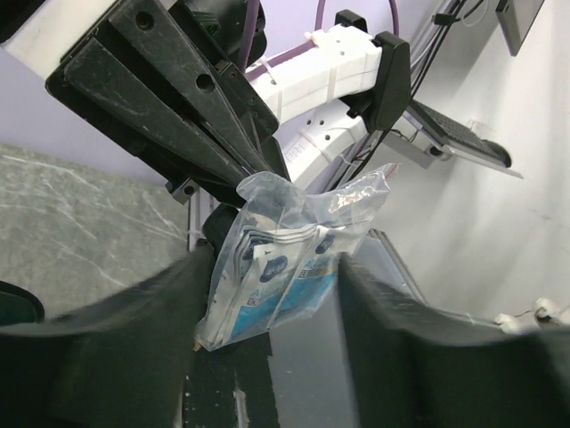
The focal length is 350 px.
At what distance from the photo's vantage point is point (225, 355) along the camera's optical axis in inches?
18.23

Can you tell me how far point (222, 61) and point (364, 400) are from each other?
168 millimetres

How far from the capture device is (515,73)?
824 mm

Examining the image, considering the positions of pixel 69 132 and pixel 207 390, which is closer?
pixel 207 390

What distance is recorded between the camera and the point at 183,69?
0.148 meters

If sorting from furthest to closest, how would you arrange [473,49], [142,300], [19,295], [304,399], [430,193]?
[430,193]
[473,49]
[304,399]
[19,295]
[142,300]

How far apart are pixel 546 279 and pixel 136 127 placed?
4.891 feet

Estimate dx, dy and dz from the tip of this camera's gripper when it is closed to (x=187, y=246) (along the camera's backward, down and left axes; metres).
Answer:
(-0.451, 0.034, 0.160)

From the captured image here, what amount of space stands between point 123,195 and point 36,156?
16.0 centimetres

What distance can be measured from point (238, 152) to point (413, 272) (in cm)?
117.7

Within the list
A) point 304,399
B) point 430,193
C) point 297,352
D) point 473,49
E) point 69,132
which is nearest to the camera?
point 304,399

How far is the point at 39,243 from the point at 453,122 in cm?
77.7

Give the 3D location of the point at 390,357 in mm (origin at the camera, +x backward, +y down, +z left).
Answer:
(-79, 32, -24)

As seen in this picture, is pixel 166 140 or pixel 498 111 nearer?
pixel 166 140

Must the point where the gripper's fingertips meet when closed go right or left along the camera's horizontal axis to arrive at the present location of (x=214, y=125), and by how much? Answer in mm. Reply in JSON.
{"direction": "left", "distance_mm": 25}

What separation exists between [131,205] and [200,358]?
0.312 metres

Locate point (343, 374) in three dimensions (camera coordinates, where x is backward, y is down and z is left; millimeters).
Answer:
(-528, 241, -91)

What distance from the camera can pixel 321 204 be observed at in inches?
5.47

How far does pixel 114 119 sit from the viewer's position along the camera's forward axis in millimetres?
161

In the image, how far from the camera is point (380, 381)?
8.6 cm

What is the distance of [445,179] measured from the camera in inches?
39.39

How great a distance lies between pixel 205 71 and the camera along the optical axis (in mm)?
150

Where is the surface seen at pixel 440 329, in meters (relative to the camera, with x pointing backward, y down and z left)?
(-0.069, 0.023, -0.031)

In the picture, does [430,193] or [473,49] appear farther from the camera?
[430,193]

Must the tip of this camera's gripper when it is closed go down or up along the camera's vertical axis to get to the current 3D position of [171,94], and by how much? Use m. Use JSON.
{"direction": "up", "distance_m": 0.071}

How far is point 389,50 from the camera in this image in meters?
0.353

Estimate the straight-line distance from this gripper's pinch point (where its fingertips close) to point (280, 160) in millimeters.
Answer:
68
